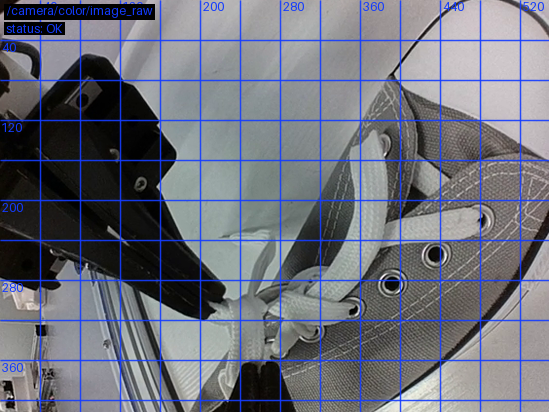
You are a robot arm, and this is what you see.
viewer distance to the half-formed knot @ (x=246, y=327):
9.7 cm.
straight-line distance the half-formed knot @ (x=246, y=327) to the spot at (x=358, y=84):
13.8 cm.
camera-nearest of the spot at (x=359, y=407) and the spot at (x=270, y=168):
The spot at (x=359, y=407).
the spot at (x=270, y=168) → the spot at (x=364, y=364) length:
13.5 cm.
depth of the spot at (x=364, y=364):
10.4 cm.
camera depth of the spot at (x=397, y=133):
10.4 cm.
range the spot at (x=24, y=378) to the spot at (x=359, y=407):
105.7 cm.
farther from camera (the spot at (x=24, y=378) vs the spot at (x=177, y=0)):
The spot at (x=24, y=378).
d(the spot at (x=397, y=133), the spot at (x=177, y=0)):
39.9 cm.
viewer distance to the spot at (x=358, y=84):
17.1 cm.
